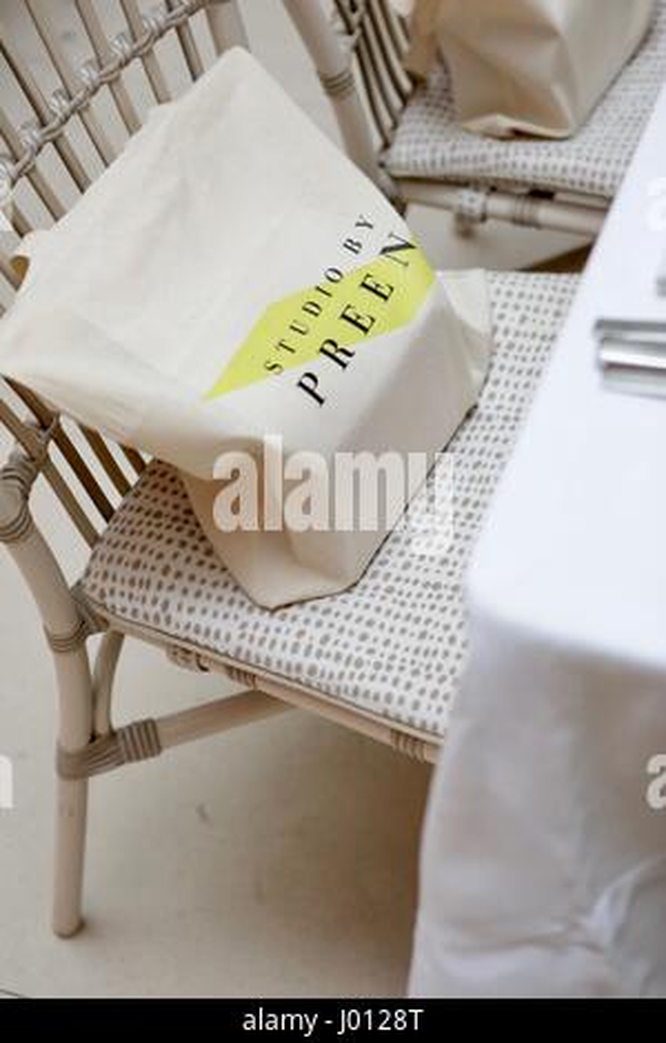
(1) How far is it from the patterned seat cushion seen at (398,586) over to the chair leg seen at (72,788)?
1) 0.71 metres 2) 0.27 metres 3) 0.44 metres
Solution: 3)
(2) I'd like to know which is nearer the camera: the point at (536,531) or the chair leg seen at (72,788).
1) the point at (536,531) 2) the chair leg seen at (72,788)
Solution: 1)
(3) Along the viewing direction, how far away is the patterned seat cushion seen at (398,586)?
1) 1.66 metres 2) 2.87 metres
Solution: 1)
